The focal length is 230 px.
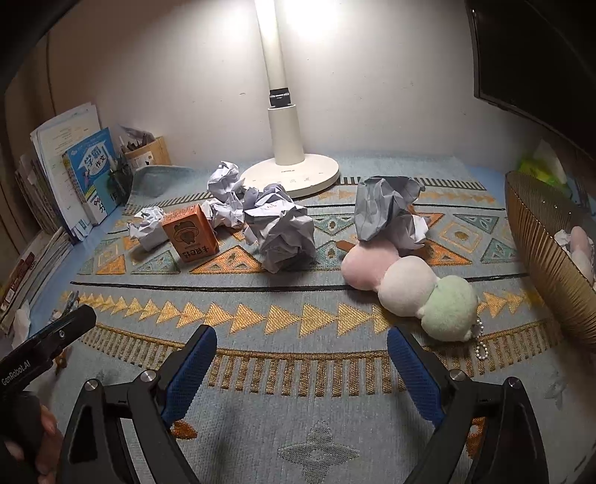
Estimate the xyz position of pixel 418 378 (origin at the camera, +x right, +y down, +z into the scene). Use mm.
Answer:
(46, 45, 74)

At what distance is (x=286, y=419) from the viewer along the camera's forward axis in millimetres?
114

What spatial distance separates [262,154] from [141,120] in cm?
31.2

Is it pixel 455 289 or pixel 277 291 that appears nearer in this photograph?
pixel 455 289

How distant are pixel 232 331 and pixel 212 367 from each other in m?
0.032

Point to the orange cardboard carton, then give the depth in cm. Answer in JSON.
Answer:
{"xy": [191, 234], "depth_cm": 20.8}

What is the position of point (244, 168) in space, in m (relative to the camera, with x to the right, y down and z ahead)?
(-0.109, -0.185, 0.408)

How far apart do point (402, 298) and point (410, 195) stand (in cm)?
10.9

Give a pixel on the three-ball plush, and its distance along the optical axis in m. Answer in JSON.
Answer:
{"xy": [408, 283], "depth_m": 0.143}

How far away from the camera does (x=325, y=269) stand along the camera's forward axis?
0.200 meters

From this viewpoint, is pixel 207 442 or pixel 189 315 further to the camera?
pixel 189 315

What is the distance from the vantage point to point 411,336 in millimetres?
94

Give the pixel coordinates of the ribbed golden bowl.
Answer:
[540, 253]

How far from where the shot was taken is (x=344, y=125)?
1.174 feet

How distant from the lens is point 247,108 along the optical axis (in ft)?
1.143

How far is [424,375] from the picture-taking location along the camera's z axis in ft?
0.230

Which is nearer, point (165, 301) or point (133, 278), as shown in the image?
point (165, 301)

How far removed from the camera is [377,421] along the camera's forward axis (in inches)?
4.17

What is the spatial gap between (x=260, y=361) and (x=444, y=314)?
12.4 centimetres

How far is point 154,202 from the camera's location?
0.381 m
